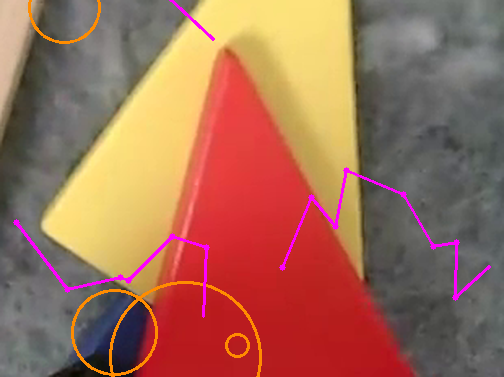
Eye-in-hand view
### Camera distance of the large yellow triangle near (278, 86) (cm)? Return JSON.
{"result_cm": 11.4}

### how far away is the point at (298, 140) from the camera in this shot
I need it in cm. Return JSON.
{"result_cm": 11.6}

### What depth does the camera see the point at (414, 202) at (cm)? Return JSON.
{"result_cm": 13.0}

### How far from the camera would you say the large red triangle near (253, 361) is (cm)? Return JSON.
{"result_cm": 11.7}

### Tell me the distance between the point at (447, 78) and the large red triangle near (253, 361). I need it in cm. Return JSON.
{"result_cm": 5.6}

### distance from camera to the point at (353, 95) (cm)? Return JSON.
{"result_cm": 11.7}

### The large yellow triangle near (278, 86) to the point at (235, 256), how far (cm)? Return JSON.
{"result_cm": 2.6}

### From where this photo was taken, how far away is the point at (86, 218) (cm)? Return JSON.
{"result_cm": 11.4}

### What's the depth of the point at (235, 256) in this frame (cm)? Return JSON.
{"result_cm": 11.4}

